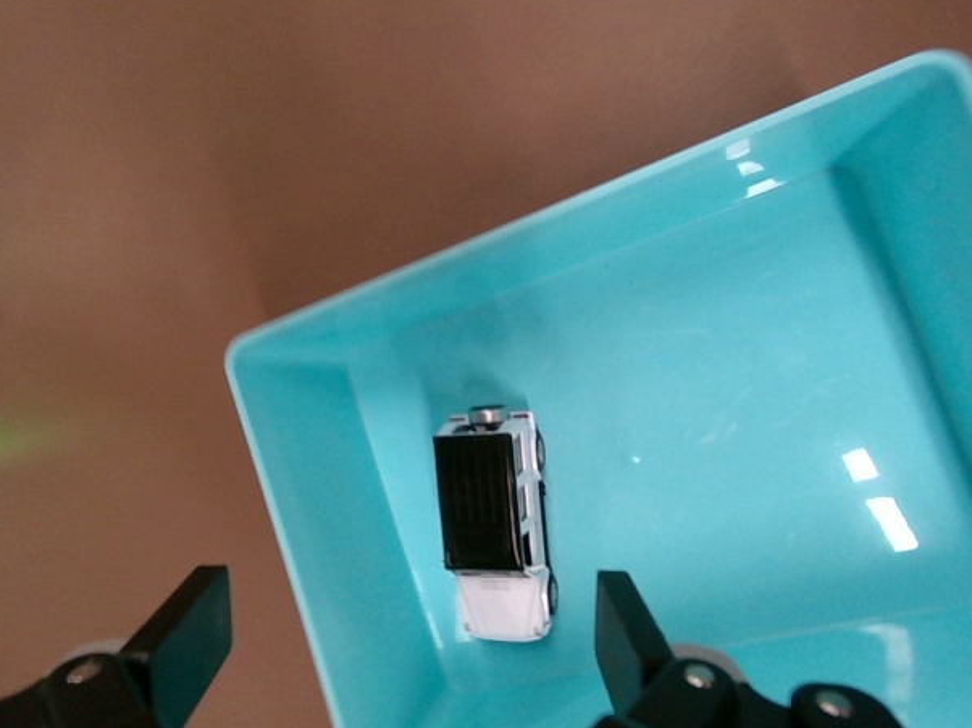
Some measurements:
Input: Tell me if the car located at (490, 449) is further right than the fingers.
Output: Yes.
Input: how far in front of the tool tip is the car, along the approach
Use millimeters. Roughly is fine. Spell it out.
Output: One hundred fifty-nine millimetres.
